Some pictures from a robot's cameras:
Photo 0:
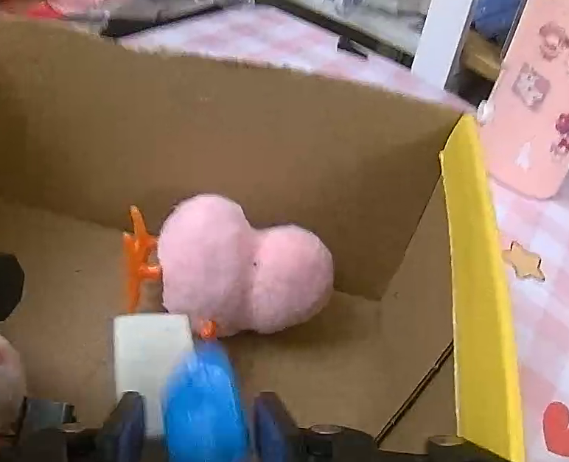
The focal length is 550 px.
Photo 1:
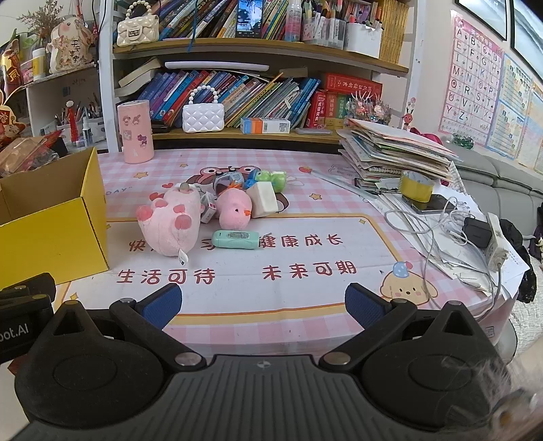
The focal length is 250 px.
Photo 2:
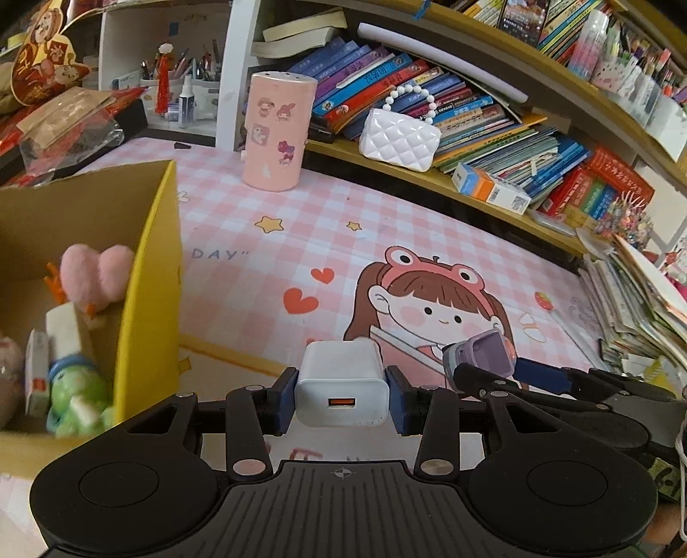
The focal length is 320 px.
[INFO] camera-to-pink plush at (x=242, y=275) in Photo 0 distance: 22.3 centimetres
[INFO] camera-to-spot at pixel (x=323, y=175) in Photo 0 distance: 23.5 centimetres
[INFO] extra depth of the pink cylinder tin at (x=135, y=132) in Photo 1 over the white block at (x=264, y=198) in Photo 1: 15.6 centimetres
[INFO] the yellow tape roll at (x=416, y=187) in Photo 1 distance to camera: 49.9 centimetres
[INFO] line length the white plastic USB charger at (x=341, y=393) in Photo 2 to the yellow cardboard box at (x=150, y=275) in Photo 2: 12.0 centimetres
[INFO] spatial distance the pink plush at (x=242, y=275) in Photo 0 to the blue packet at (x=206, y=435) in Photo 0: 10.8 centimetres
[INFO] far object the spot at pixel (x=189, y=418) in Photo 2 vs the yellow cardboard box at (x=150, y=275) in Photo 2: The yellow cardboard box at (x=150, y=275) in Photo 2
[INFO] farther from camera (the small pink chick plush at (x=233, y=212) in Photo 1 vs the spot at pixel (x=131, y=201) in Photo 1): The spot at pixel (x=131, y=201) in Photo 1
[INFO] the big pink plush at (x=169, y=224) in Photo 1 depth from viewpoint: 31.0 centimetres
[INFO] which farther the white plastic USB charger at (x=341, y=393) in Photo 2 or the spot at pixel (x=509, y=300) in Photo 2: The spot at pixel (x=509, y=300) in Photo 2
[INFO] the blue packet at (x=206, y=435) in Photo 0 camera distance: 11.9 centimetres
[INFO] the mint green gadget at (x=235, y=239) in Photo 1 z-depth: 36.1 centimetres
